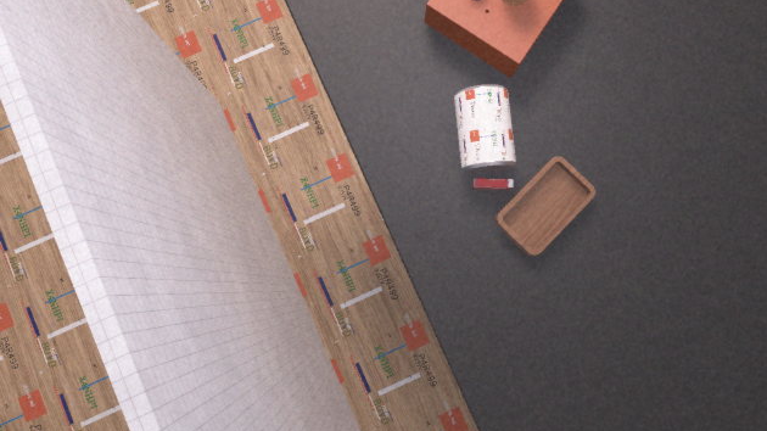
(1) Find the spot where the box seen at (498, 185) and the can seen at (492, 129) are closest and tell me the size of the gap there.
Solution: about 0.9 cm
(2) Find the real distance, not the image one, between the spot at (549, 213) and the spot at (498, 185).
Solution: about 8.5 cm
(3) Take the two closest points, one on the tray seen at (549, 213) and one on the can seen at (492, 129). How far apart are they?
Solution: about 3.1 cm
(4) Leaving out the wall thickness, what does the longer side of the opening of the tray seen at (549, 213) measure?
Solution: about 11.5 cm
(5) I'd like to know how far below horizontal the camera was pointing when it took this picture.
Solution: about 85 deg
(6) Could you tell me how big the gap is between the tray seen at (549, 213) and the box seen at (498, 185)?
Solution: about 1.0 cm
